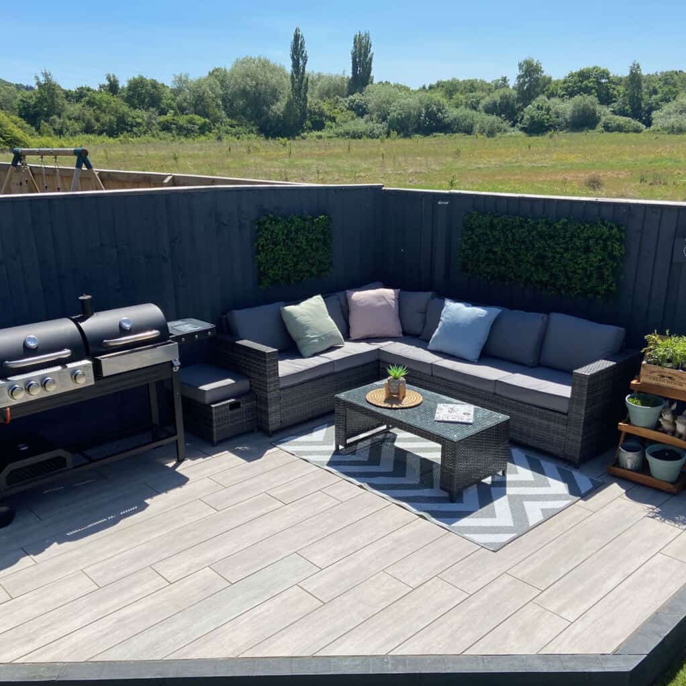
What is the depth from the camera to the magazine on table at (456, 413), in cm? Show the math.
Edge pixels: (435, 412), (474, 414)
True size parallel to the image plane ≈ 29.0 cm
Apparent size = √((474 − 435)² + (414 − 412)²) = 39 px
Focal length ≈ 650 px
Depth = focal length × true size / apparent size = 650 × 29.0 / 39 = 483.3 cm
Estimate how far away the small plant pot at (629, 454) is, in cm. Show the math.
Edge pixels: (630, 440), (631, 471)
True size parallel to the image plane ≈ 23.3 cm
Apparent size = √((631 − 630)² + (471 − 440)²) = 31 px
Depth = focal length × true size / apparent size = 650 × 23.3 / 31 = 488.5 cm
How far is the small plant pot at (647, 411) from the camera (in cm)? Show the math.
Edge pixels: (625, 404), (665, 404)
True size parallel to the image plane ≈ 29.4 cm
Apparent size = 665 − 625 = 40 px
Depth = focal length × true size / apparent size = 650 × 29.4 / 40 = 477.8 cm
